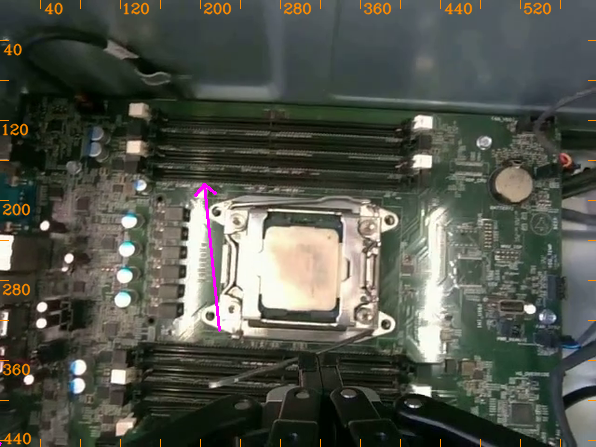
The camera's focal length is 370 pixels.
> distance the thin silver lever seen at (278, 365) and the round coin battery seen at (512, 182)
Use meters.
0.158
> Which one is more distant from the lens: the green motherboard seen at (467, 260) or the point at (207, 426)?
green motherboard seen at (467, 260)
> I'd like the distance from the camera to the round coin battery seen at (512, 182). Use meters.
0.197
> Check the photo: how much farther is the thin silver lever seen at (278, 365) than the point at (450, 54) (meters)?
0.037
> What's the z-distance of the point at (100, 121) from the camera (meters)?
0.206
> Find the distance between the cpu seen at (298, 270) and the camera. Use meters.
0.192
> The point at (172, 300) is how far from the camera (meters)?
0.198
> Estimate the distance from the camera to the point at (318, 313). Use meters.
0.194
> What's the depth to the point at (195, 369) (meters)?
0.194
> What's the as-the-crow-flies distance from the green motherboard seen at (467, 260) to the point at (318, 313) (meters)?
0.086
